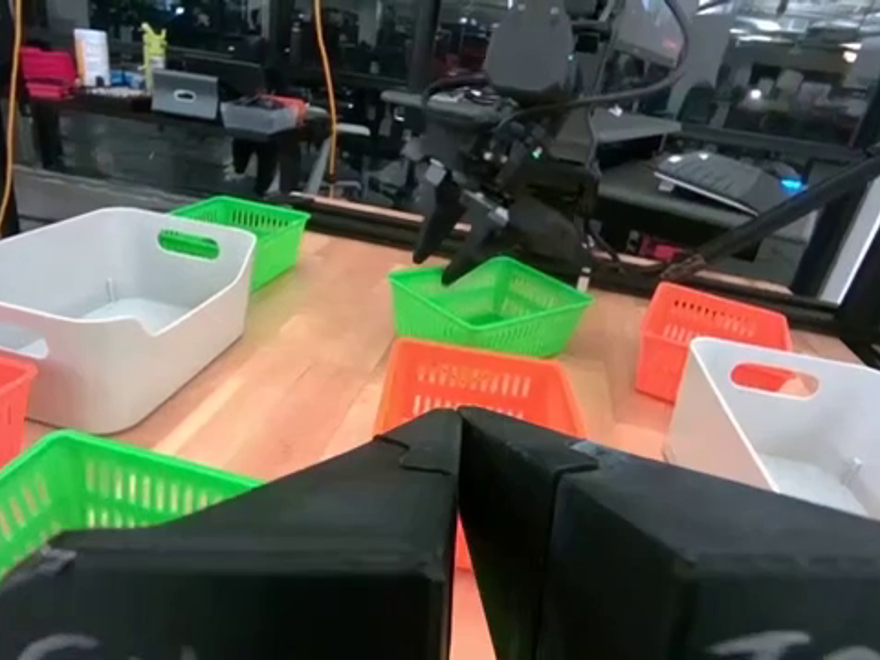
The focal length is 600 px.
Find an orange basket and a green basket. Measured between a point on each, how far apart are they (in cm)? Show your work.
Orange basket: at (688, 314), depth ≈ 56.3 cm
Green basket: at (514, 290), depth ≈ 57.5 cm
Offset across the image ≈ 16.6 cm
Depth offset = 57.5 - 56.3 = 1.2 cm
Distance = sqrt(offset across the image^2 + depth offset^2) = sqrt(16.6^2 + 1.2^2) = 16.6 cm
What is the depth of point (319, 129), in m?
2.217
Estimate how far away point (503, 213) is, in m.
0.499
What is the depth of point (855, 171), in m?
0.608
